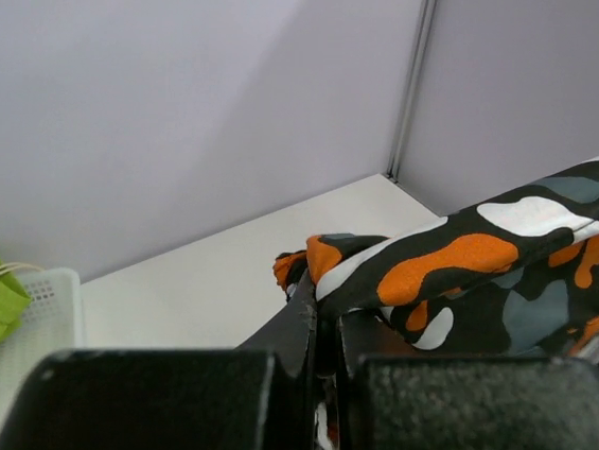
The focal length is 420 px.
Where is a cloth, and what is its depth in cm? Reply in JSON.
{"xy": [7, 297], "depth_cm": 66.4}
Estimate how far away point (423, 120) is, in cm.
114.6
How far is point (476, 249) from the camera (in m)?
0.112
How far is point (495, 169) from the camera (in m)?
1.019
